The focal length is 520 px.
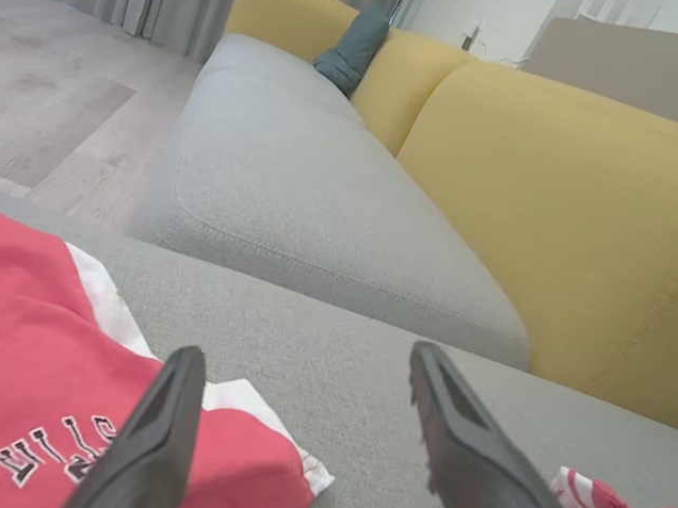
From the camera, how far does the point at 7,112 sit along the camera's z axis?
1.422 meters

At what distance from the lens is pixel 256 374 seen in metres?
0.300

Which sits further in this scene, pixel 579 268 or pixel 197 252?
pixel 579 268

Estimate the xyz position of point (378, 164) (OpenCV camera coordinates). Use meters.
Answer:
(0.085, -0.193, 1.177)

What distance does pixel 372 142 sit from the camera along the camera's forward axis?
145.2 centimetres

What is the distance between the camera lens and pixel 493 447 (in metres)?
0.076

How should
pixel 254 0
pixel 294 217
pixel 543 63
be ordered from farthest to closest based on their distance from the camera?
pixel 254 0, pixel 543 63, pixel 294 217

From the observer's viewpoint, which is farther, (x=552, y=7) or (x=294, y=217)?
(x=552, y=7)

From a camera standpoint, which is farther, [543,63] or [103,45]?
[103,45]

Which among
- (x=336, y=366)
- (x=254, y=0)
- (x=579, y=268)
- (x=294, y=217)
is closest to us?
(x=336, y=366)

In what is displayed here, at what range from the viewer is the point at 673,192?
0.708m

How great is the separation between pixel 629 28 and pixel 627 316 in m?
1.054

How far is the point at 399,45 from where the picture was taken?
2121mm

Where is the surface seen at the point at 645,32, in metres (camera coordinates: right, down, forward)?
(0.750, -0.542, 1.375)

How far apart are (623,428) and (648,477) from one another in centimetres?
8.8

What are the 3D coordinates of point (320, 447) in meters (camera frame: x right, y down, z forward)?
(-0.010, 0.103, 0.268)

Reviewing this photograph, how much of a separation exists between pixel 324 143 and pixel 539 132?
40.7cm

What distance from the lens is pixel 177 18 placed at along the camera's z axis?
134.15 inches

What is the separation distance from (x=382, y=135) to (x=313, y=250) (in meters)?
1.282

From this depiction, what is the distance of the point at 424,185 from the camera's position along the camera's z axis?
1411 mm

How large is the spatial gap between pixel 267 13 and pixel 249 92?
165.5 cm

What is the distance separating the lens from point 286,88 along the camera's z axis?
156.0cm

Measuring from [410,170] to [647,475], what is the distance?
118.9 cm
